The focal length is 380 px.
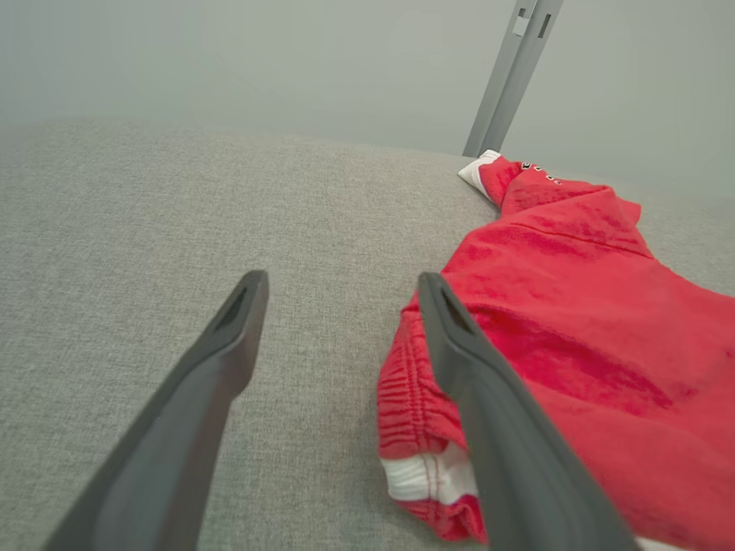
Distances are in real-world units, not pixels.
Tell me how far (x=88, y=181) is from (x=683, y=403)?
0.389 metres

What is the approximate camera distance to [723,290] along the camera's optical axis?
0.971 feet

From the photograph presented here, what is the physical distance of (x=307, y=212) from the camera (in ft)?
0.881

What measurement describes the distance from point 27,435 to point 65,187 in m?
0.192

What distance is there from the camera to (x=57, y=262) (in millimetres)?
192

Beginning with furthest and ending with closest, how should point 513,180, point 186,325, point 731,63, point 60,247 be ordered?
point 731,63 → point 513,180 → point 60,247 → point 186,325

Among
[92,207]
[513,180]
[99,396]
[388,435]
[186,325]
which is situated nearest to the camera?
[388,435]

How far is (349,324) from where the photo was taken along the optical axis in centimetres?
20.0

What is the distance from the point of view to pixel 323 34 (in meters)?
0.583

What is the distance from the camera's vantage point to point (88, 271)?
191mm

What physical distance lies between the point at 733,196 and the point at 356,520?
110.0 centimetres

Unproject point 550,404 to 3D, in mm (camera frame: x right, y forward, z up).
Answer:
(65, 141, -46)

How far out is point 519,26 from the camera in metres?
0.607

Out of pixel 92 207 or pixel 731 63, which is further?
pixel 731 63

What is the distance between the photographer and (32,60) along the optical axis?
554 millimetres

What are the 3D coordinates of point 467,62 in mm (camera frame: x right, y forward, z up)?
(168, 631, 361)

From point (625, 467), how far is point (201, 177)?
0.301 meters

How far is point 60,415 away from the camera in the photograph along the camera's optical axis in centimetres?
13.8

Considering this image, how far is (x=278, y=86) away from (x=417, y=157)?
369 millimetres

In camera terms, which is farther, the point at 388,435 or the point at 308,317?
the point at 308,317

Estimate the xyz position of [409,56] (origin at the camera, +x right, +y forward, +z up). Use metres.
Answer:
(0.070, 0.617, 0.368)

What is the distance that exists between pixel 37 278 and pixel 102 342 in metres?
0.065

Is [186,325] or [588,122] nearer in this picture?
[186,325]
